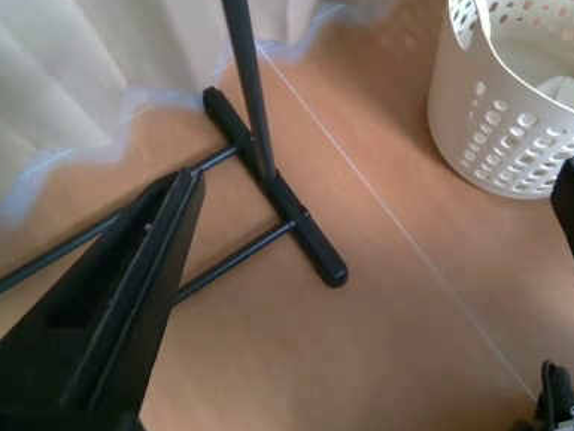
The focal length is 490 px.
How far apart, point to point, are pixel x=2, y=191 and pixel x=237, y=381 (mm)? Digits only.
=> 469
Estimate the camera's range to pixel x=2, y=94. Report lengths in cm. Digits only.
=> 68.9
